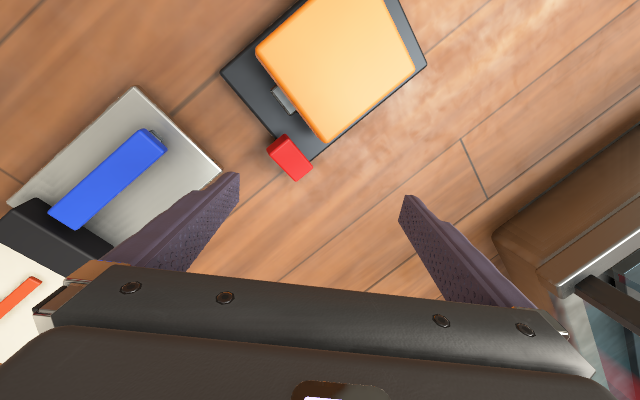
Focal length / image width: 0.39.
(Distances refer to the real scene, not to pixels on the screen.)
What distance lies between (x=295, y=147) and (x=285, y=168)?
0.092 feet

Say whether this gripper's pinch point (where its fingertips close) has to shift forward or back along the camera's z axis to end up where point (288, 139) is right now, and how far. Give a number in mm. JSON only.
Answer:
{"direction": "forward", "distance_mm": 80}

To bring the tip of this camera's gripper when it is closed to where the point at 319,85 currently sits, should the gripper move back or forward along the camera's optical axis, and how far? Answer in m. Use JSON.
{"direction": "forward", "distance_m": 0.042}

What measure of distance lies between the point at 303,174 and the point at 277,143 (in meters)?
0.05

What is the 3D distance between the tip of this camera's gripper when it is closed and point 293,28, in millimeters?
150

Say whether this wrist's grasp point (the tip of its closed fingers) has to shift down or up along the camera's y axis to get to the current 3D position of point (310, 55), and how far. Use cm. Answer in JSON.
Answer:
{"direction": "up", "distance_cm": 13.0}

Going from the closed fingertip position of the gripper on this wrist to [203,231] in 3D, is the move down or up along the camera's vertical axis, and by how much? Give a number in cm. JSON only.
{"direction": "down", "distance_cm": 1.9}

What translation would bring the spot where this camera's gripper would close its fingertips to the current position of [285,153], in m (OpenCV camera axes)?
(-0.040, -0.051, 0.088)

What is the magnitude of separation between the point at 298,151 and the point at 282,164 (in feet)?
0.08

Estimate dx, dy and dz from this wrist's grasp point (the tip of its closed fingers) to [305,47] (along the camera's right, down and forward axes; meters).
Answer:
(-0.014, -0.135, 0.027)

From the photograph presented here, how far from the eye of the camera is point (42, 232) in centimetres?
26.2

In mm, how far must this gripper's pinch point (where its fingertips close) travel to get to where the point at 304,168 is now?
119

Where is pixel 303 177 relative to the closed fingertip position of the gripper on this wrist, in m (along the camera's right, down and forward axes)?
(-0.023, -0.028, 0.144)

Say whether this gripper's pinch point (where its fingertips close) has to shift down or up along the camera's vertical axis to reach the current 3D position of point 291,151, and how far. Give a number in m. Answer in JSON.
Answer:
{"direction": "up", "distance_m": 0.053}

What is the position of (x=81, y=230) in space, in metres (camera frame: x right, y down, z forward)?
(-0.266, 0.034, 0.294)

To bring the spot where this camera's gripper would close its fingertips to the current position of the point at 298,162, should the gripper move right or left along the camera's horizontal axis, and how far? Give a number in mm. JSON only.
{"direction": "left", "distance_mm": 27}

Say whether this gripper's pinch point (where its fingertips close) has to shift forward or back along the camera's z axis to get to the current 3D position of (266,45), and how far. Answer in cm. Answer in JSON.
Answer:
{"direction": "forward", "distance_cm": 2.0}

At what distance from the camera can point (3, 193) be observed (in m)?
0.28

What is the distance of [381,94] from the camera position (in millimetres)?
267

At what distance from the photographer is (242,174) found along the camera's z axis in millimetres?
333
